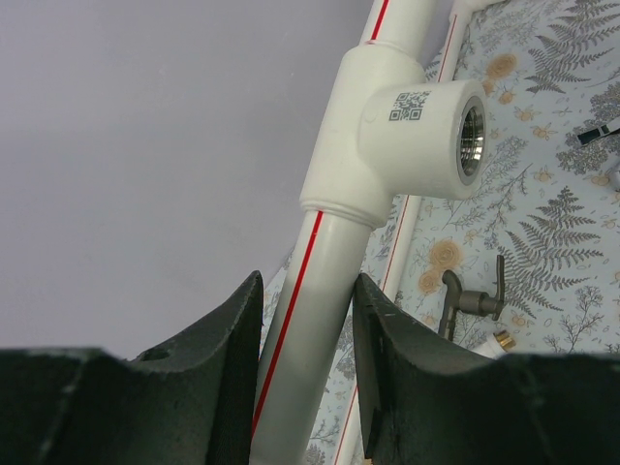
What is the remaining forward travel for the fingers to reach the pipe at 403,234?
27.9 centimetres

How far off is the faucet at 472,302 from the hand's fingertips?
35.4 centimetres

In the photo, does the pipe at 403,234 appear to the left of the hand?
no

